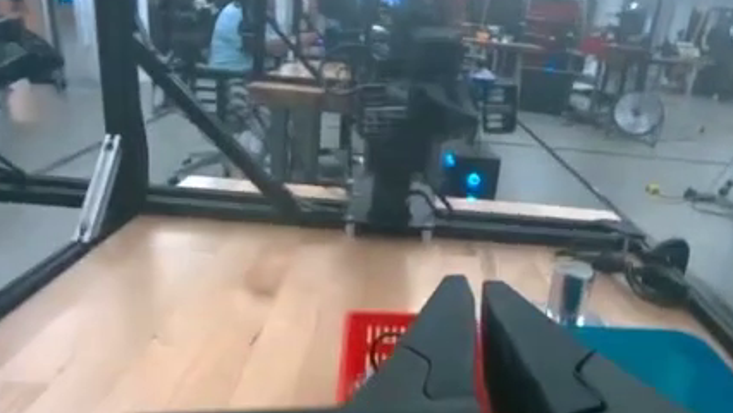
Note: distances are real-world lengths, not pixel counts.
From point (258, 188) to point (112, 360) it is 14 inches.
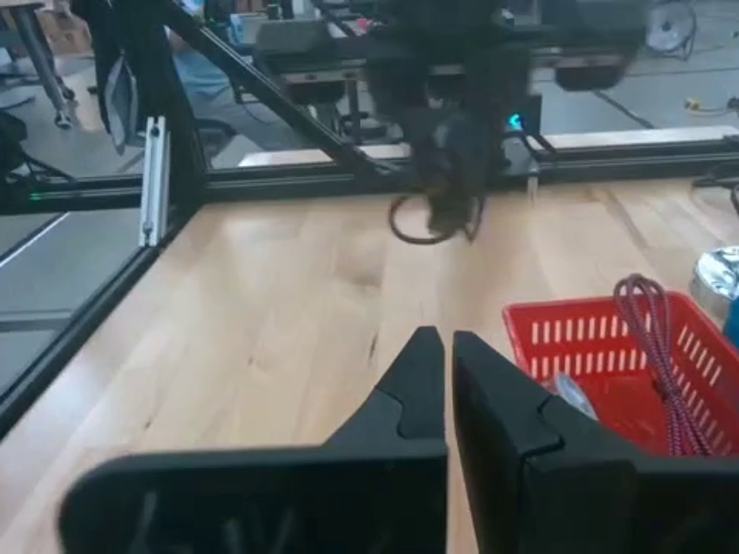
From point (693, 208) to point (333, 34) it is 18 inches.
